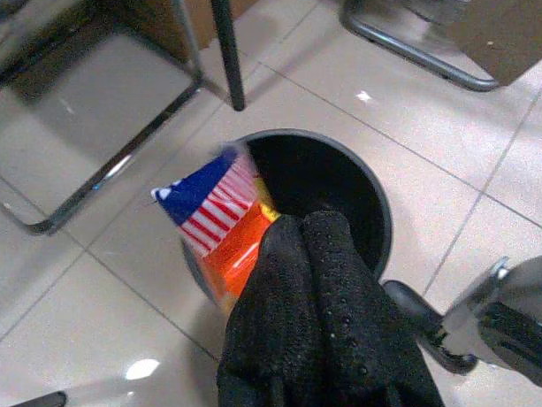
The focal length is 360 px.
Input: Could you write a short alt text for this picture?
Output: A dark gripper holds a colourful packet over a round bin on a tiled floor.
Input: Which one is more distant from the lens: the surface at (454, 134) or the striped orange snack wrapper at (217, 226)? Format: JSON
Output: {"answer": "surface at (454, 134)"}
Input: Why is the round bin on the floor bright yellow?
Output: It isn't yellow; it's black.
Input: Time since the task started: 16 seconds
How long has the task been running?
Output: 16 seconds
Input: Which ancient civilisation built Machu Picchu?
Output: The Inca
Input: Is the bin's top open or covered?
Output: The bin's top is open, with no lid on it.
